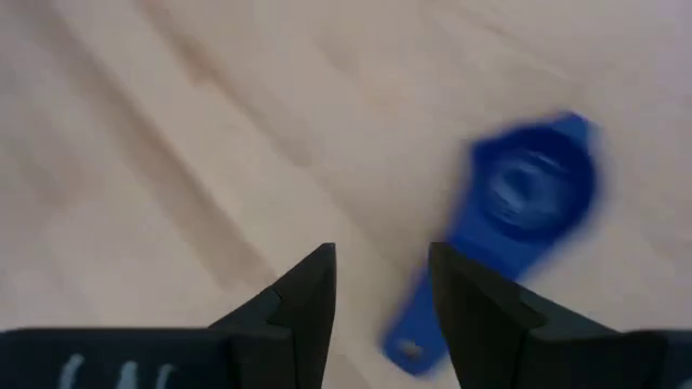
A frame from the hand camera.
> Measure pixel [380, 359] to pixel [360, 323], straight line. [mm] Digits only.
19
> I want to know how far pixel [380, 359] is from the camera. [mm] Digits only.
167
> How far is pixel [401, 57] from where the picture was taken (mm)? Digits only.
178
